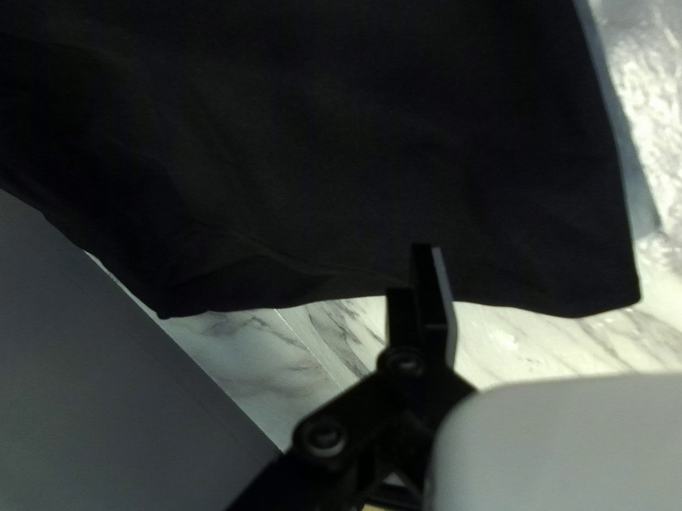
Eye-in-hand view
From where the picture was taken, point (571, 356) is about 211 mm away.
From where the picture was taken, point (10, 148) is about 286 mm away.
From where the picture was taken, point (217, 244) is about 277 mm away.
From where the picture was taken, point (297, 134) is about 182 mm away.
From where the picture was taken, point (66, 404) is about 390 mm away.
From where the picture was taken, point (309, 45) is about 163 mm away.
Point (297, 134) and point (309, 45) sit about 31 mm from each other.
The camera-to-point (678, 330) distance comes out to 176 mm.
